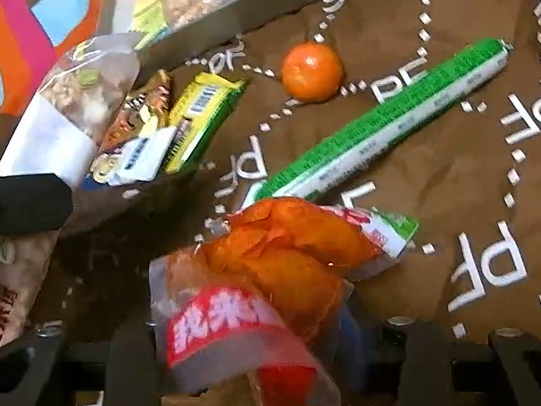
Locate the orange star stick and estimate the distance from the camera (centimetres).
The camera can't see the orange star stick from here.
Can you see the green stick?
yep
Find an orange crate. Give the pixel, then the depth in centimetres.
I can't answer that: there isn't an orange crate in the photo.
